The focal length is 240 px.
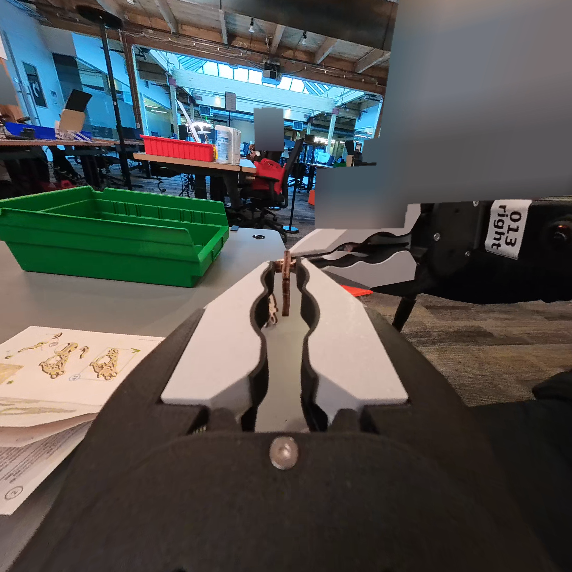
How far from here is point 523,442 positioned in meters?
0.274

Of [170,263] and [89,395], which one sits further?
[170,263]

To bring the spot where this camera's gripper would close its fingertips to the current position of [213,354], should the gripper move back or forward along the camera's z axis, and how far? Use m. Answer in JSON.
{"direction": "back", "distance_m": 0.077}

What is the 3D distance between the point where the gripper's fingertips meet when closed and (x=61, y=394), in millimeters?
228

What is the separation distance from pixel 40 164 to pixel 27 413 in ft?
12.131

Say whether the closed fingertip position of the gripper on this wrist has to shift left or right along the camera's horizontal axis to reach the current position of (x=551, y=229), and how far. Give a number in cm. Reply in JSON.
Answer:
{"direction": "right", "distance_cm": 15.6}

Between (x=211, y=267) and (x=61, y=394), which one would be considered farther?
(x=211, y=267)

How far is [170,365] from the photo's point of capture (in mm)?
72

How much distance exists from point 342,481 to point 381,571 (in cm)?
1.2

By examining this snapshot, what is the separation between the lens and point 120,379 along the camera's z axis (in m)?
0.224

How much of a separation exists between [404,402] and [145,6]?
8154 millimetres

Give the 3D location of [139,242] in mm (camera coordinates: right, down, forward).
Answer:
(-210, -62, 344)

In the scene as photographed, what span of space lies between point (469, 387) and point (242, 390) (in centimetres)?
150.8

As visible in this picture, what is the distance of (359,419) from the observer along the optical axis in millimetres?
61

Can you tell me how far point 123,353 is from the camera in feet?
0.833

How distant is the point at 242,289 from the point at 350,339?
50 millimetres

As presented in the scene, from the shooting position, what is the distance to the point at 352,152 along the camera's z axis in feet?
14.363

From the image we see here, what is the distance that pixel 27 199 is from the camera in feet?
1.246

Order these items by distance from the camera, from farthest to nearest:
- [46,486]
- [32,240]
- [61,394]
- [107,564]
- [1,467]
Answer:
[32,240] > [61,394] > [46,486] > [1,467] > [107,564]

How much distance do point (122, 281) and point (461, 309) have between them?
218.2 centimetres

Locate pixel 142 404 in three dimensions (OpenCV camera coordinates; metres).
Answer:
(-0.037, 0.030, 0.062)

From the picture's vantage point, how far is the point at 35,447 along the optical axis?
15.0 cm

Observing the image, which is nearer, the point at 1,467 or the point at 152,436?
the point at 152,436

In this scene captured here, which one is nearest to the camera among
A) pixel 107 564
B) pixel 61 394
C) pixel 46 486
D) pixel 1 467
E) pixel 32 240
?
pixel 107 564

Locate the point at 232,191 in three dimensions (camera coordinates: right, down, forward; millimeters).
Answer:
(-588, -1031, 2623)

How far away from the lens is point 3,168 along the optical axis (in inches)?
90.33

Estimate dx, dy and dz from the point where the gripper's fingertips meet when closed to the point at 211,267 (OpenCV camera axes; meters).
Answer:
(-0.143, -0.020, 0.311)
